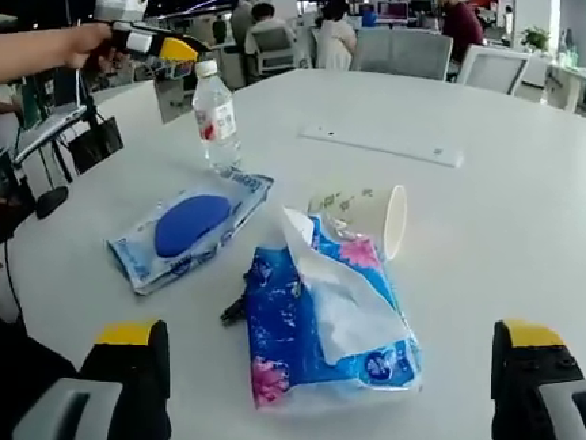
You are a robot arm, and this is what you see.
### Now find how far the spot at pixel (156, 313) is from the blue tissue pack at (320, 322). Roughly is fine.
20 cm

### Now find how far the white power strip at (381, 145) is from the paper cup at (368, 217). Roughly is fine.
27 cm

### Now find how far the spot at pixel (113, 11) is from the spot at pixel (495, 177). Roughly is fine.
59 cm

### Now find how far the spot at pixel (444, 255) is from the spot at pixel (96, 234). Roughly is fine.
48 cm

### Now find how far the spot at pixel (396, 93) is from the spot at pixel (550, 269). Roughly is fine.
65 cm

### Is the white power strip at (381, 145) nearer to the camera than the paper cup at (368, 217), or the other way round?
The paper cup

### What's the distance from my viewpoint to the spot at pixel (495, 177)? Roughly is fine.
36 cm

